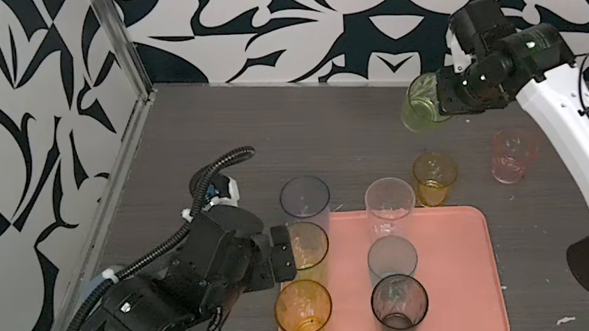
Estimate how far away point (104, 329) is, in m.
0.459
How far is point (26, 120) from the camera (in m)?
0.877
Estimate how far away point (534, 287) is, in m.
0.928
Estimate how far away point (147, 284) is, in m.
0.489
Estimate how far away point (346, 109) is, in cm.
125.4
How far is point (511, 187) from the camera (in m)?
1.072
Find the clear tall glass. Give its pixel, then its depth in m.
(389, 202), 0.920 m
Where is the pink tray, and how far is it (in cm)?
(457, 255), 100.2 cm
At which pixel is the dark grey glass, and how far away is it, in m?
(399, 304), 0.853 m
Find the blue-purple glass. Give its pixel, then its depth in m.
(304, 197), 0.880 m
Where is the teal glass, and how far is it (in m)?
(389, 253), 0.847 m
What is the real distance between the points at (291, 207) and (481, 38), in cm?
42.9
